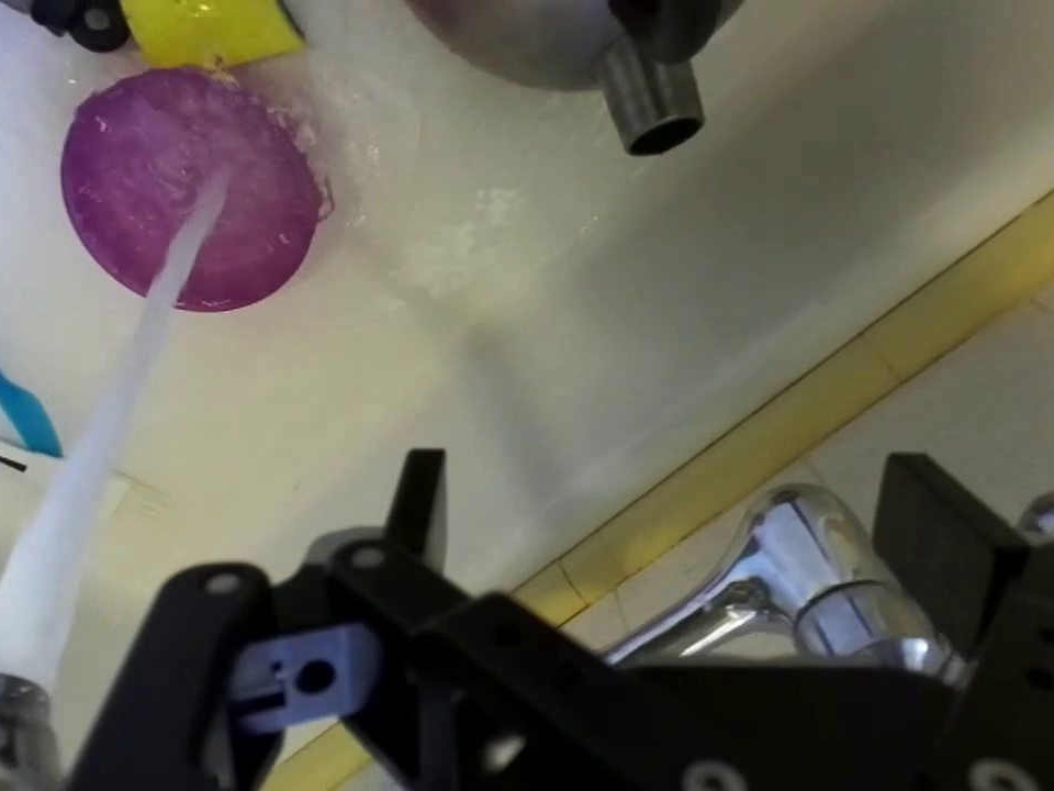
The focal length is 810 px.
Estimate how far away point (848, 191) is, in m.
0.38
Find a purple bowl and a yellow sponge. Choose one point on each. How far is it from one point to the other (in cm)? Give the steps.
Purple bowl: at (174, 127), depth: about 37.9 cm
Yellow sponge: at (208, 34), depth: about 38.5 cm
Difference in the image plane: about 4.9 cm
Depth difference = 38.5 - 37.9 = 0.6 cm
Total distance = sqrt(difference in the image plane^2 + depth difference^2) = sqrt(4.9^2 + 0.6^2) = 4.9 cm
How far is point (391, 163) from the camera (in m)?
0.44
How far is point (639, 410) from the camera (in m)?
0.40
